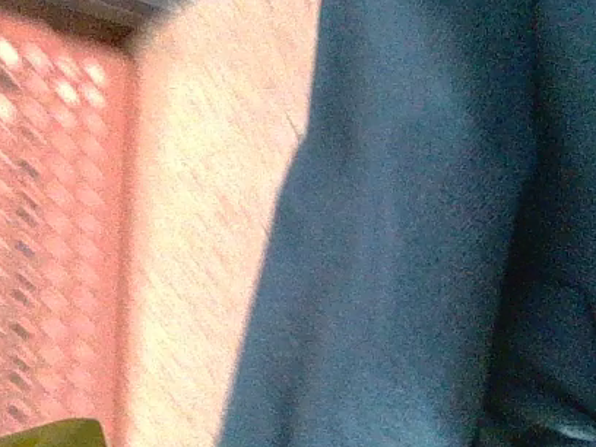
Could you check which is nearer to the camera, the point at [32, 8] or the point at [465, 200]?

the point at [465, 200]

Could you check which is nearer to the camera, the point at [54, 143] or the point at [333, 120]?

the point at [333, 120]

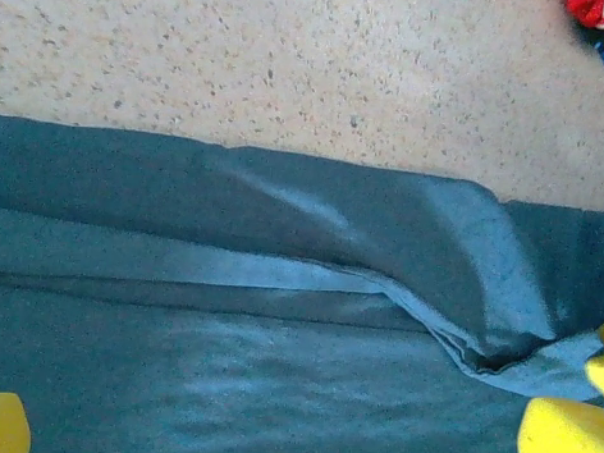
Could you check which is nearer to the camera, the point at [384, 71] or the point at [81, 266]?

the point at [81, 266]

